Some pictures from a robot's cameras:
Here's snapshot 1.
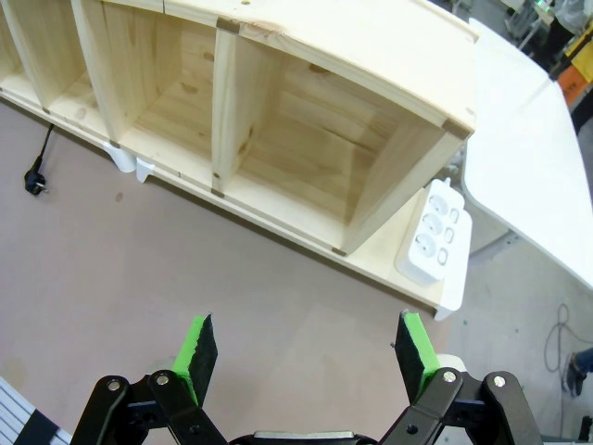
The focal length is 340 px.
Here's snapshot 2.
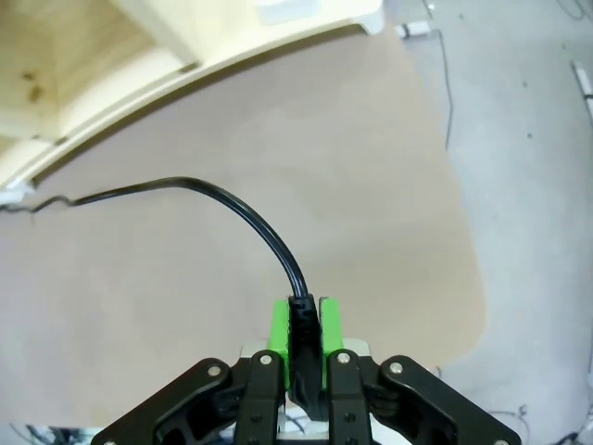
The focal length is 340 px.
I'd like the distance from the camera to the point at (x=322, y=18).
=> 30.7 cm
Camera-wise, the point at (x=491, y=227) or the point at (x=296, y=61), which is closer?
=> the point at (x=296, y=61)
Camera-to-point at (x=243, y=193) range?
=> 38.0 cm
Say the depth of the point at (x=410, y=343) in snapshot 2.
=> 37.3 cm
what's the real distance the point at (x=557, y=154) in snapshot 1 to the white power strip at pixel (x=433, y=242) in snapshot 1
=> 87.6 cm
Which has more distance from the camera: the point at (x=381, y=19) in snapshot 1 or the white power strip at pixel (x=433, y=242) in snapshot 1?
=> the white power strip at pixel (x=433, y=242) in snapshot 1
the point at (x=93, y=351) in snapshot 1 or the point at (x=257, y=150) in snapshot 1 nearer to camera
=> the point at (x=93, y=351) in snapshot 1
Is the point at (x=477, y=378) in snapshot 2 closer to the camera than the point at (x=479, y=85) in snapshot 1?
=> nope
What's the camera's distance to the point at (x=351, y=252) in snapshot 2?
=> 37.3 cm
